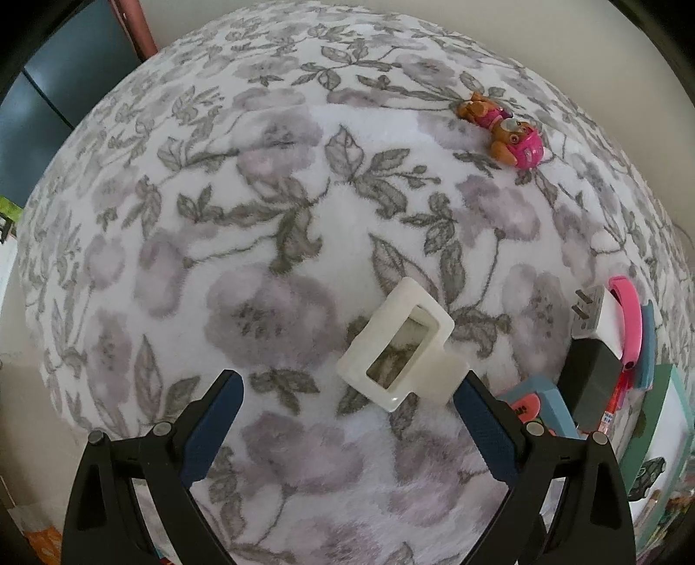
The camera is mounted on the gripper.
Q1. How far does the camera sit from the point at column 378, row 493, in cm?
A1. approximately 11.7 centimetres

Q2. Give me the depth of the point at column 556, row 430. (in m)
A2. approximately 0.094 metres

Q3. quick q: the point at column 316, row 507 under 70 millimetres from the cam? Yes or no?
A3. no

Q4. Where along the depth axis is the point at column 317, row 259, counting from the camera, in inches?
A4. approximately 5.7 inches

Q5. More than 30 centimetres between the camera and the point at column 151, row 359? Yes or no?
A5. no

